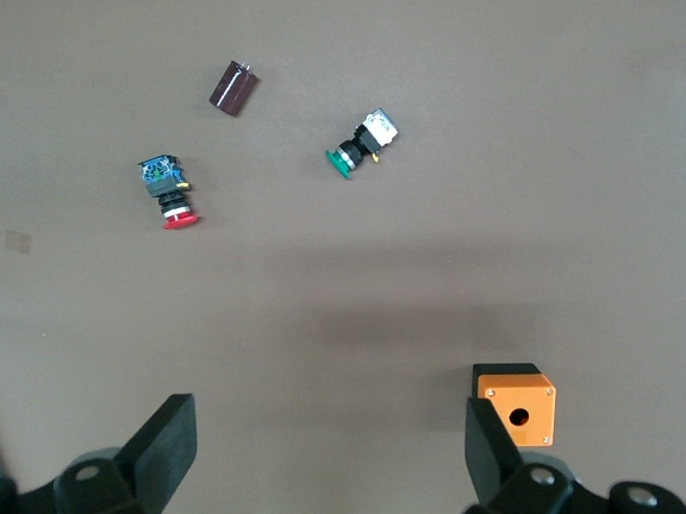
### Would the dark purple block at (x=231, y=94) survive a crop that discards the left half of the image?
No.

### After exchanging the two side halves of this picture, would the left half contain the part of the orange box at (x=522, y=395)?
Yes.

